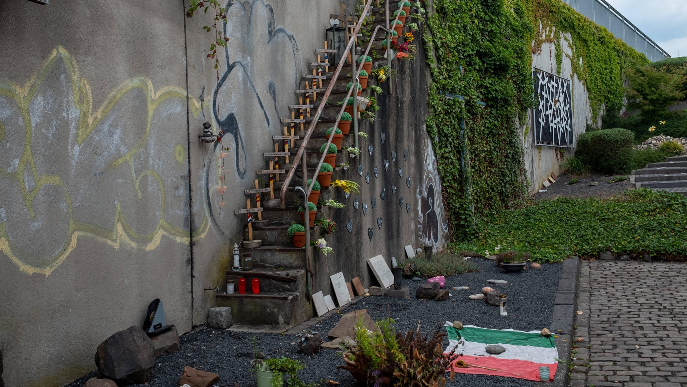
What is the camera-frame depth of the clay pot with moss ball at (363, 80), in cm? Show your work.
Opposite edges: (363, 69), (363, 89)
True size across the line of sight: about 29.6 cm
Apparent size = 89 - 69 = 20 px
Focal length: about 530 px
Distance = focal length * true size / apparent size = 530 * 29.6 / 20 = 784.4 cm
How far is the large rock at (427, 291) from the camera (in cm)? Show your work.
Opposite edges: (415, 290), (438, 290)
True size across the line of sight: about 29.0 cm
Apparent size = 438 - 415 = 23 px
Distance = focal length * true size / apparent size = 530 * 29.0 / 23 = 668.3 cm
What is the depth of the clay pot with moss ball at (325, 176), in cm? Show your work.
Opposite edges: (327, 163), (322, 187)
True size across the line of sight: about 30.7 cm
Apparent size = sqrt((327 - 322)^2 + (187 - 163)^2) = 25 px
Distance = focal length * true size / apparent size = 530 * 30.7 / 25 = 650.8 cm
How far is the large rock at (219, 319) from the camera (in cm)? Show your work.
Opposite edges: (207, 318), (232, 318)
True size across the line of sight: about 25.9 cm
Apparent size = 232 - 207 = 25 px
Distance = focal length * true size / apparent size = 530 * 25.9 / 25 = 549.1 cm
